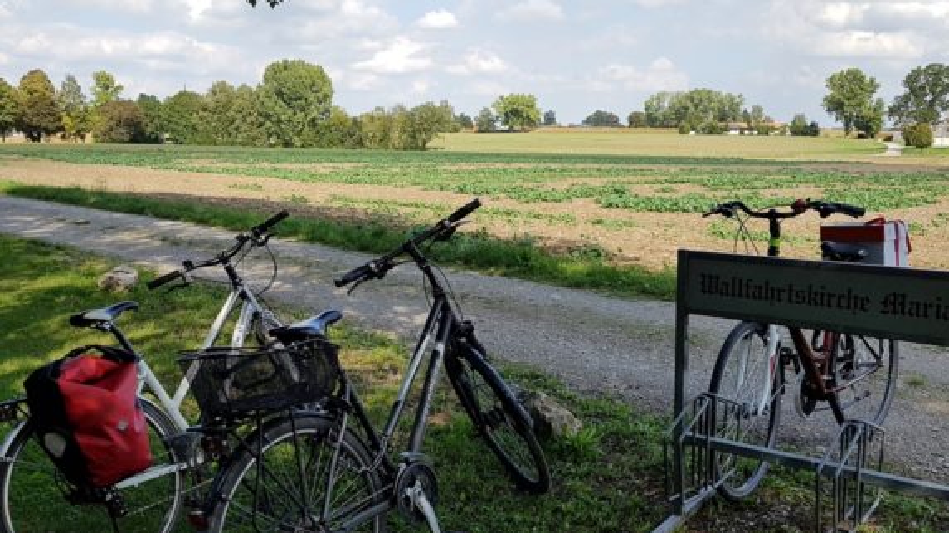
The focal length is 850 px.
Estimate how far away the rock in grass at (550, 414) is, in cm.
510.9
